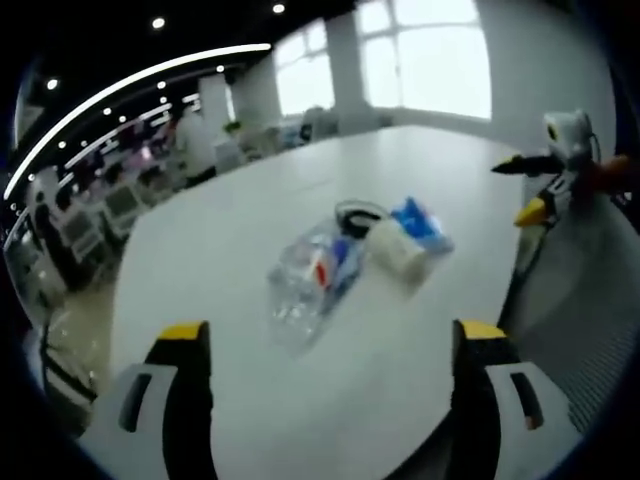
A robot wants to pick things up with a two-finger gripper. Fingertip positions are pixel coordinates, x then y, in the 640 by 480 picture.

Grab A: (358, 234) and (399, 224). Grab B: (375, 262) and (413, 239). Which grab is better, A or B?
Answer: B

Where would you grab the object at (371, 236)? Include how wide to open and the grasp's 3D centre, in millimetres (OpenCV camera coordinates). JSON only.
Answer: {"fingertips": [[384, 269], [427, 252]], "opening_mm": 80, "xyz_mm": [118, 38, 296]}

